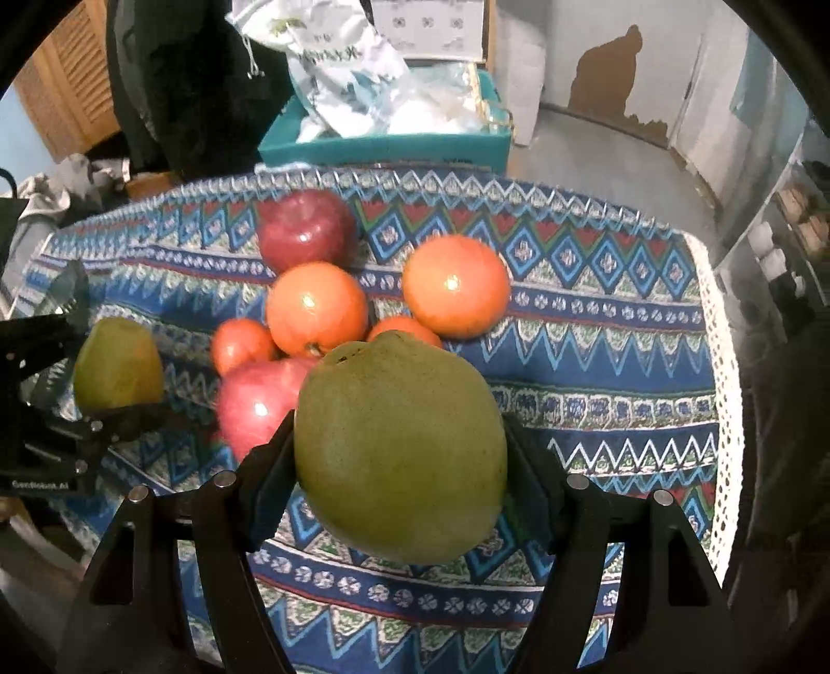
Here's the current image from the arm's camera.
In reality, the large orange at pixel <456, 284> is 6.3 cm wide.
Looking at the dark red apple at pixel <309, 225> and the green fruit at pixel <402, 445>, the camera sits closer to the green fruit.
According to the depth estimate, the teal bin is 35.1 cm from the camera.
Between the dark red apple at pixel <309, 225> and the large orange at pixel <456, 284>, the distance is 9.8 cm.
